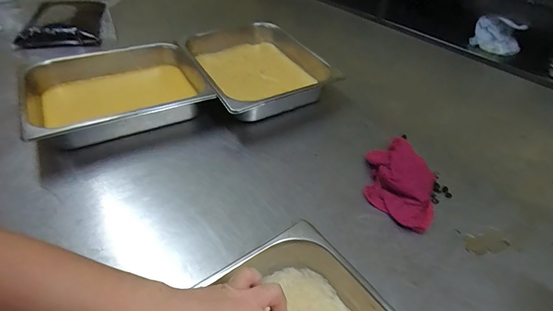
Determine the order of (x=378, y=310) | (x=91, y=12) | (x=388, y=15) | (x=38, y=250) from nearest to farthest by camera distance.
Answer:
(x=38, y=250) → (x=378, y=310) → (x=91, y=12) → (x=388, y=15)

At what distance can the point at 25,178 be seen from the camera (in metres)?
0.531

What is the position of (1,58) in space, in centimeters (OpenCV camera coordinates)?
(-65.8, -23.2, 79.9)

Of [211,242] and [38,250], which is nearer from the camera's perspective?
[38,250]

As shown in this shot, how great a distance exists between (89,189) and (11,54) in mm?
572

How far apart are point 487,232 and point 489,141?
0.228 metres

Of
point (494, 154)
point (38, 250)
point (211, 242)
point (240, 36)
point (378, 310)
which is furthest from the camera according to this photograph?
point (240, 36)

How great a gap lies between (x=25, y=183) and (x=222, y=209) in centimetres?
31.8

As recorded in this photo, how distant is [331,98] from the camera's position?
2.323 ft

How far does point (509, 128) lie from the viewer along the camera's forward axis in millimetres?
673

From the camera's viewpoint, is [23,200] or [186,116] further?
[186,116]

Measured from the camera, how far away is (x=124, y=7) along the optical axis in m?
1.179

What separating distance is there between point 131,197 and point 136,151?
0.352 ft

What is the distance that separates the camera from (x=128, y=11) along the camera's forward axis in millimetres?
1192

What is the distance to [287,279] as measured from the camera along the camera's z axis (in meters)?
0.400

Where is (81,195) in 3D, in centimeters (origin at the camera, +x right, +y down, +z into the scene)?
(-29.5, 6.0, 50.7)

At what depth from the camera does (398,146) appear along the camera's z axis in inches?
22.37

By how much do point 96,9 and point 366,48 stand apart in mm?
846

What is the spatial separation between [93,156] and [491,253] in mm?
643

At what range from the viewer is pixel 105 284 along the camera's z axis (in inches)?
10.84

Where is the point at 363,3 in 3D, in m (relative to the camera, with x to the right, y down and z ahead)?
(0.572, -1.004, 2.206)

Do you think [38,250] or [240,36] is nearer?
[38,250]

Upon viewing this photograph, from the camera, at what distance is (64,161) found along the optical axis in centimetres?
55.9
